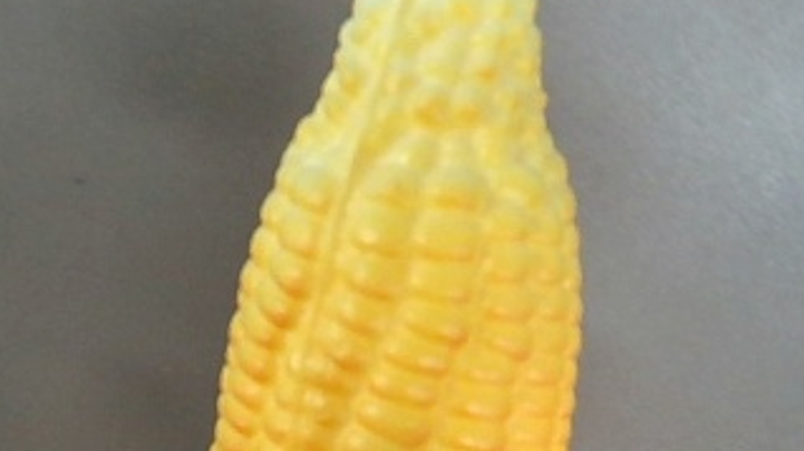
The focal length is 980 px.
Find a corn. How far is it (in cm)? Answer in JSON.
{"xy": [404, 341], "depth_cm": 9.9}
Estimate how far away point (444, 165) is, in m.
0.10
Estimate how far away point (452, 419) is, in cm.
10.1
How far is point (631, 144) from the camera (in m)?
0.23
